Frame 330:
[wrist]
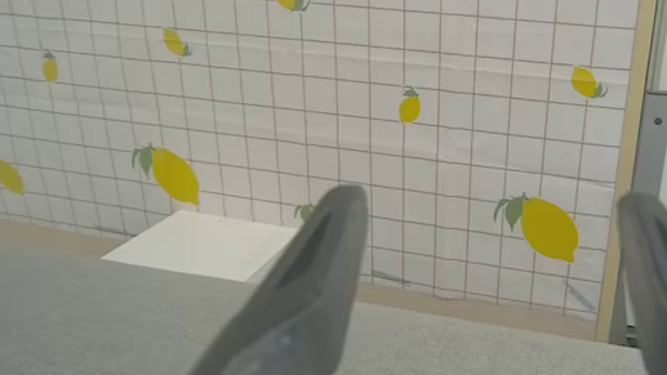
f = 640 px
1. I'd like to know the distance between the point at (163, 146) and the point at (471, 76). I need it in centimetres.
50.5 centimeters
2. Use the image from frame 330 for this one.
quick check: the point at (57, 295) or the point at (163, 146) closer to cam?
the point at (57, 295)
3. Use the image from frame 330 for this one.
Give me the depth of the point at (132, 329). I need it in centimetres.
40.7 centimeters
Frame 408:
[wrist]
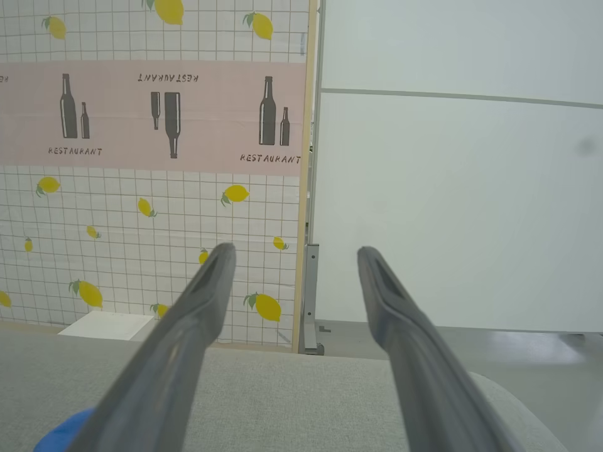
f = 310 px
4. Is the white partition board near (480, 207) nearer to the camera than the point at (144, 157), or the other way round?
the point at (144, 157)
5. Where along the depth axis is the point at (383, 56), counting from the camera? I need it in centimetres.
101.5 centimeters
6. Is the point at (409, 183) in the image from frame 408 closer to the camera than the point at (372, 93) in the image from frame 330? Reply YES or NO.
NO
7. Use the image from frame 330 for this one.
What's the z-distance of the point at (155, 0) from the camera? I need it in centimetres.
96.4 centimeters
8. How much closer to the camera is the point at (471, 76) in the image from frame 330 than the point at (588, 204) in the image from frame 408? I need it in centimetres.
29.7 centimeters
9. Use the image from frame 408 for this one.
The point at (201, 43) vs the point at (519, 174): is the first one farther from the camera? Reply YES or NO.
NO
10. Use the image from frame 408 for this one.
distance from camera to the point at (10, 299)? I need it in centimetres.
99.3 centimeters
